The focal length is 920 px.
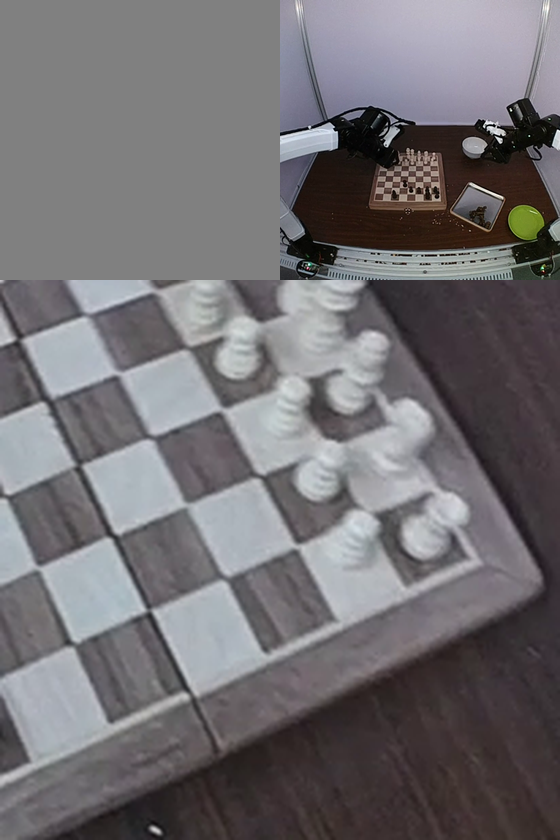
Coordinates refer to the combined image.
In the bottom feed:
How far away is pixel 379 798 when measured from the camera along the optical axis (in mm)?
336

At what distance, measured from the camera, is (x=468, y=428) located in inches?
15.65

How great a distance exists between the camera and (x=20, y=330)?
1.145 feet

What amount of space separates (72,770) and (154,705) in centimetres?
3.5

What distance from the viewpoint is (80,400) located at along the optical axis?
342mm

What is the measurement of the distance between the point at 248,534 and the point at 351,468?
4.9cm

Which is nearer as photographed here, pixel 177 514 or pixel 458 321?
pixel 177 514

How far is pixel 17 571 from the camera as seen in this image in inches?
12.45

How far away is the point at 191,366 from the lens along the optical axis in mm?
356

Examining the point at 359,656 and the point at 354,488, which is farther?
the point at 354,488

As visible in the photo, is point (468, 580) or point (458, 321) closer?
point (468, 580)

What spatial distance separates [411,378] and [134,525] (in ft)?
0.424

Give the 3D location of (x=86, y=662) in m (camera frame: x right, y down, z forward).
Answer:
(-0.066, 0.034, 0.309)

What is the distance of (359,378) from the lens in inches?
13.33

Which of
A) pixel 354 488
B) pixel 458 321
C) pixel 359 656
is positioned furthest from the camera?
pixel 458 321

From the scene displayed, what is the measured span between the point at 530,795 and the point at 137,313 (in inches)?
9.69

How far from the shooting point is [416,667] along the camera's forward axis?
35.6 cm

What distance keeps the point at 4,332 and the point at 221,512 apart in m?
0.114

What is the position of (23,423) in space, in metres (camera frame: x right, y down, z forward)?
(-0.095, -0.053, 0.336)

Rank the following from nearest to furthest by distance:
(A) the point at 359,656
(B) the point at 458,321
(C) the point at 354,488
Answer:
(A) the point at 359,656 < (C) the point at 354,488 < (B) the point at 458,321

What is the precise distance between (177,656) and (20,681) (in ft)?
0.180

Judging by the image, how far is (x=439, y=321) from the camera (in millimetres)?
415

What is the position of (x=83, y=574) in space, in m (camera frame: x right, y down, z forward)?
(-0.069, 0.005, 0.319)
